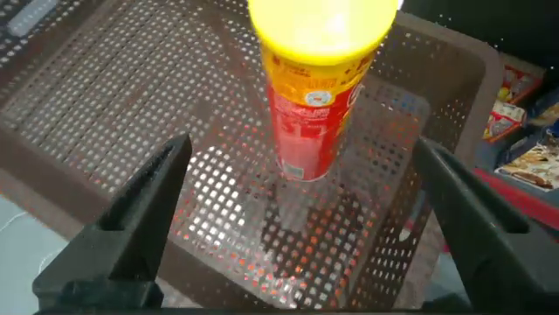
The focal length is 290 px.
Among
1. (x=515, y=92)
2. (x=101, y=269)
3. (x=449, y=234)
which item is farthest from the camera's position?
(x=515, y=92)

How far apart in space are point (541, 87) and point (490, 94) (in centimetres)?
44.4

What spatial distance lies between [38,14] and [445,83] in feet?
1.609

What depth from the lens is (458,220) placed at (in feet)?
0.313

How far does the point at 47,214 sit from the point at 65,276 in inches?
9.73

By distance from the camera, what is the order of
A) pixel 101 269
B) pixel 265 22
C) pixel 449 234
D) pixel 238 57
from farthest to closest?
pixel 238 57 → pixel 265 22 → pixel 449 234 → pixel 101 269

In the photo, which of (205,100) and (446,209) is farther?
(205,100)

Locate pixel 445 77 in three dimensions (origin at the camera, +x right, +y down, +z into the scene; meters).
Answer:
(0.189, -0.094, 0.326)

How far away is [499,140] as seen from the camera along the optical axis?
635 mm

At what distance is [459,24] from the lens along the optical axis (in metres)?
0.538

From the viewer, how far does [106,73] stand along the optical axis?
14.45 inches

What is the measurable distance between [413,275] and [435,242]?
1.28 inches

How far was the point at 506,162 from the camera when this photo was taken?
0.601 metres

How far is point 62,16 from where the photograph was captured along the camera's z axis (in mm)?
362

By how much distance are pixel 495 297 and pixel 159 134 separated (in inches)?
13.83

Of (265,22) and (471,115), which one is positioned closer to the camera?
(265,22)

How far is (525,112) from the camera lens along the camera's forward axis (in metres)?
0.574

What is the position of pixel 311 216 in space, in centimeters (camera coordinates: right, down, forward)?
(3.5, 6.3, 32.2)

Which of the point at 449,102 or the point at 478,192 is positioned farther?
the point at 449,102

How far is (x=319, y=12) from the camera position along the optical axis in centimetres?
14.4

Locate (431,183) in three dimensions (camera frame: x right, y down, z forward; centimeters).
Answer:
(5.9, 0.9, 11.2)

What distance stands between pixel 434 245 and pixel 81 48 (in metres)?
0.467

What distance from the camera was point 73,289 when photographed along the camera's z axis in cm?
6.6
